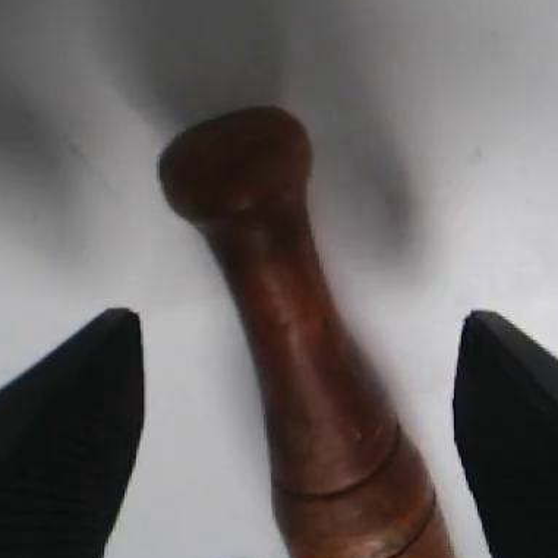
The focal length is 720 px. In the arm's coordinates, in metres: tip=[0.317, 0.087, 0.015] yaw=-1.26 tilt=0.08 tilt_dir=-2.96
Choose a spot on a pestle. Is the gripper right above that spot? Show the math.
Pestle: at (300, 374)
Spot straight below the gripper: (299, 386)
Offset right in the picture ≈ 0.001 m
Offset up in the picture ≈ 0.002 m
Picture right, in the arm's axes = (cos(yaw), sin(yaw)) = (cos(-1.26), sin(-1.26)) = (0.306, -0.952)
Picture up, in the arm's axes = (-sin(yaw), cos(yaw)) = (0.952, 0.306)
Move = offset right × picture right + offset up × picture up = 0.001 × (0.306, -0.952) + 0.002 × (0.952, 0.306) = (0.002, 0.000) m
Target = tip + move = (0.317, 0.087) + (0.002, 0.000) = (0.319, 0.087) m
Distance to move = √(0.002² + 0.000²) = 0.002 m
Lined up (within 0.02 m)? 0.002 < 0.02, so yes
